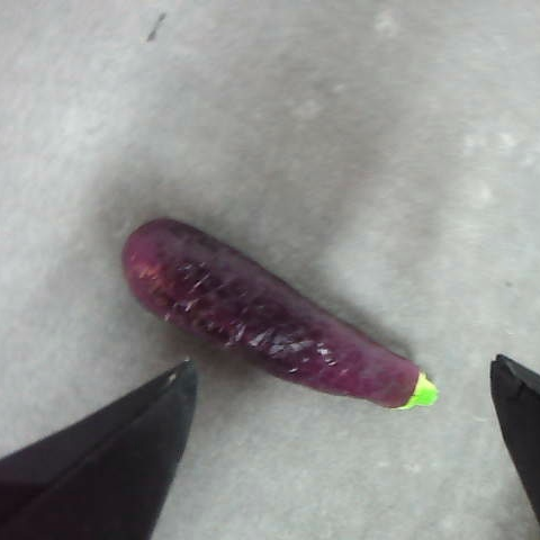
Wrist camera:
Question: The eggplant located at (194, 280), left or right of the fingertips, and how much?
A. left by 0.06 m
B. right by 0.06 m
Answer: A

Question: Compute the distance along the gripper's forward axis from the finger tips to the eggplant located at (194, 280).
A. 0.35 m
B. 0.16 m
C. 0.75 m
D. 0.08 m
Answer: D

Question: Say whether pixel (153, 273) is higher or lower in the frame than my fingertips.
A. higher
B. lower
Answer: A

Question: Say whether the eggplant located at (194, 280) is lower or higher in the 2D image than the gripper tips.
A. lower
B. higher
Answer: B

